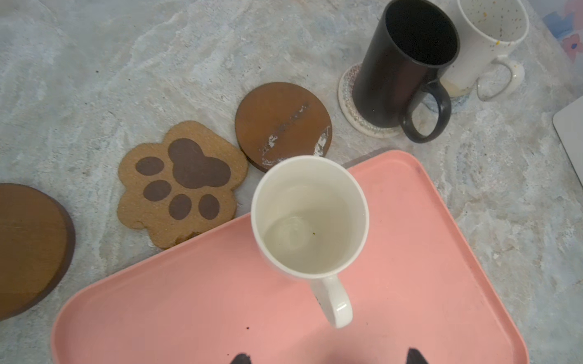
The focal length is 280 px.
1. Give a pixel on a pink tray, and its distance along the optical axis in cm. Answer "NOT_FOUND" if you can't see it.
(191,318), 24.6 cm
2. Find the distance between the surface at (3,363) and the camera. [cm] Number only.
23.1
